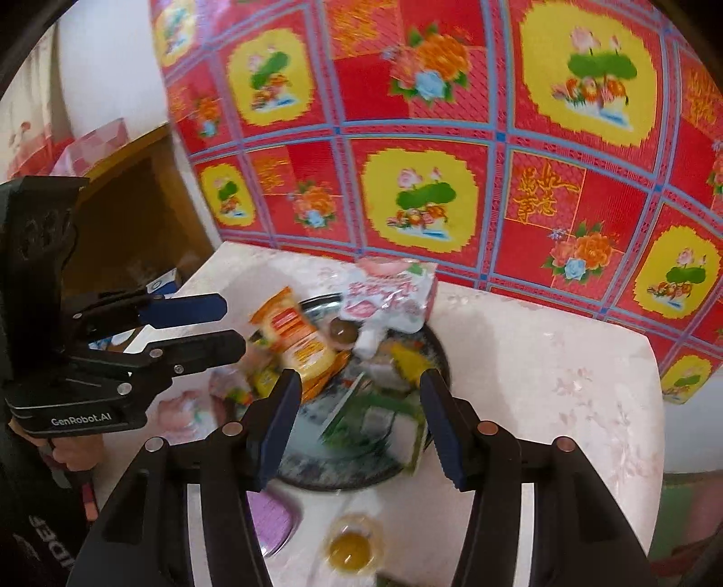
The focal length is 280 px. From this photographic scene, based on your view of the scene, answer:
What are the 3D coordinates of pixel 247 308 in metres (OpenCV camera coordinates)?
(-0.130, 0.006, 0.298)

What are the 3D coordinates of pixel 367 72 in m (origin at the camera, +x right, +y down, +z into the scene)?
(0.004, -0.191, 0.172)

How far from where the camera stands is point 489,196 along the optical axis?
0.210 meters

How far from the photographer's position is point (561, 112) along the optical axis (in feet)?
0.413

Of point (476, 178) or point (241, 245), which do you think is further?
point (241, 245)

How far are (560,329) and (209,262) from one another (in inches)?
18.53

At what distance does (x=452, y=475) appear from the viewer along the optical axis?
7.0 centimetres

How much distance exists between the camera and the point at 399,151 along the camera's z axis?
0.220m

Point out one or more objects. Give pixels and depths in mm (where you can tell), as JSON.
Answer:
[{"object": "orange packet", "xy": [294, 339], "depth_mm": 216}, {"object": "white-pink spouted pouch", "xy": [389, 298], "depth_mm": 208}, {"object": "yellow jelly cup", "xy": [353, 547]}, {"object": "green packet", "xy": [384, 416], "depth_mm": 147}, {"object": "purple packet", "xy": [271, 519], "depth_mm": 130}, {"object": "round brown sweet", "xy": [341, 332], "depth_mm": 228}]

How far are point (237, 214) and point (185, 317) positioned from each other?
288 mm

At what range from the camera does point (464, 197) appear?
223 millimetres

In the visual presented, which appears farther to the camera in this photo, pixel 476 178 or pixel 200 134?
pixel 200 134

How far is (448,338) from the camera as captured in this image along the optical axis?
233 mm

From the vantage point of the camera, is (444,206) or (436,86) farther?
(444,206)

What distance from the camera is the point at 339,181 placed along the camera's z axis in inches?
10.74

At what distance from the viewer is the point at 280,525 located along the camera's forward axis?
128 millimetres

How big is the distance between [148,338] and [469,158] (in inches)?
16.43

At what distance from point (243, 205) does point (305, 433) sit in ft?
1.087
